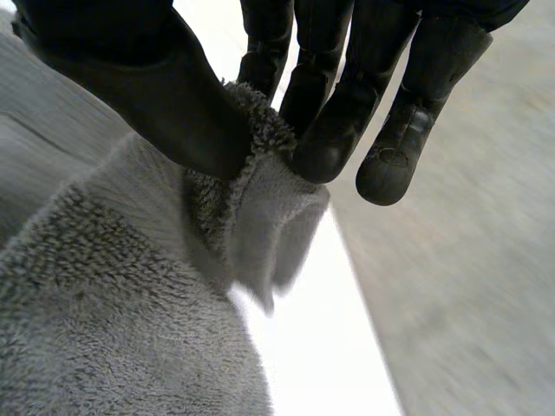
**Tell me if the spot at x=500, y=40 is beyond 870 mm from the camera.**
no

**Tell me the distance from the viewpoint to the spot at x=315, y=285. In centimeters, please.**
50.0

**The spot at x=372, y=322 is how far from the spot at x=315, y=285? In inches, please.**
7.4

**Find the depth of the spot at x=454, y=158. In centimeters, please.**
62.5

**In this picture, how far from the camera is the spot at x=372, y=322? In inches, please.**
24.1

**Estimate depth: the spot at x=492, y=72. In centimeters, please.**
63.5

